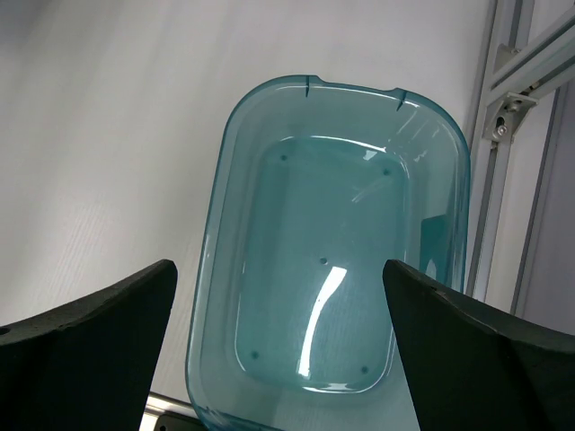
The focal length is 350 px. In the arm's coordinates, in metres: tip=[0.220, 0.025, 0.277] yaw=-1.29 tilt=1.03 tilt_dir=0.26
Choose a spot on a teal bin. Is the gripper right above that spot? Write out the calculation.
Teal bin: pixel (340, 180)
Spot straight below the gripper: (272, 270)
Offset right in the picture ≈ 0.082 m
Offset up in the picture ≈ 0.111 m
Picture right, in the arm's axes = (cos(yaw), sin(yaw)) = (cos(-1.29), sin(-1.29)) = (0.277, -0.961)
Picture up, in the arm's axes = (-sin(yaw), cos(yaw)) = (0.961, 0.277)
Move = offset right * picture right + offset up * picture up = 0.082 * (0.277, -0.961) + 0.111 * (0.961, 0.277) = (0.129, -0.048) m
Goal = tip + move = (0.220, 0.025) + (0.129, -0.048) = (0.349, -0.023) m
Length of the move = sqrt(0.129^2 + (-0.048)^2) = 0.138 m
Lined up (within 0.02 m)? 0.138 >= 0.02, so no
